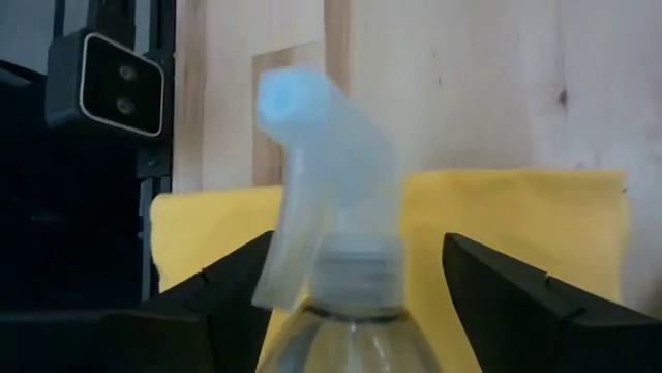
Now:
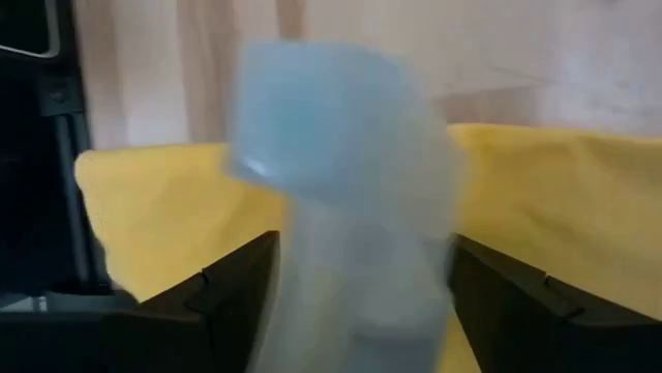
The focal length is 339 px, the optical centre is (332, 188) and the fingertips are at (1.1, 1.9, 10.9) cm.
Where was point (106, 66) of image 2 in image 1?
[191, 140]
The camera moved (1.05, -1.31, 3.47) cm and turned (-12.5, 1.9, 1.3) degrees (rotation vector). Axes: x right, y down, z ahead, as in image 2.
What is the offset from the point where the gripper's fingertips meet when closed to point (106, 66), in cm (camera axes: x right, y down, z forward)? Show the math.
Same point in image 1: (191, 140)
Lens distortion: small
With the camera's turn undone = (191, 140) rotated by (12.5, -1.9, -1.3) degrees = (167, 63)
Parallax in x = 167 - 106 = 61 px
Pixels from centre = 167 - 332 = -165 px
Depth = (focal length · move right - pixels from centre · move ahead) / parallax = (339 · 1.05 - (-165) · 3.47) / 61 = (355.95 - (-572.55)) / 61 = 928.5 / 61 = 15.2 cm
Right of the camera ≈ -10.3 cm
Down from the camera ≈ -5.5 cm
From the fingertips = (right, down, depth) - fingertips = (-10.3, -5.5, 15.2) - (1.1, 1.9, 10.9) = (-11.4, -7.4, 4.3) cm
If I closed now, would that point be between the fingertips? no
